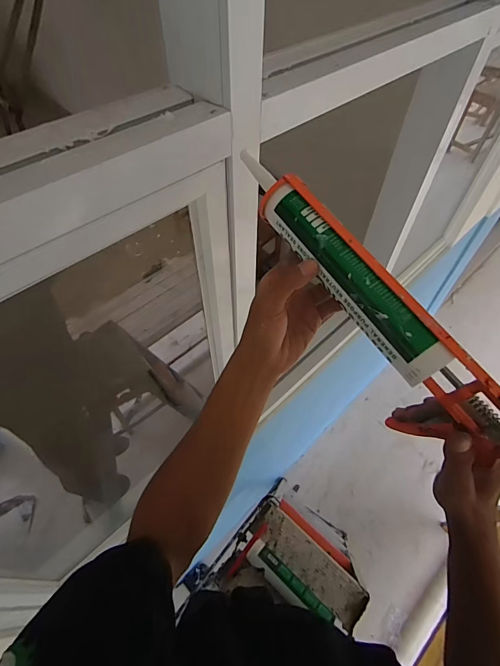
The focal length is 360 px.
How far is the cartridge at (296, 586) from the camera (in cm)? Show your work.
Endpoints: (254, 543), (346, 634)
Physical span: about 26.4 cm
Span in pixels = sqrt((346 - 254)^2 + (634 - 543)^2) = 129 px
Depth = focal length * physical span / span in pixels = 360 * 26.4 / 129 = 73.7 cm
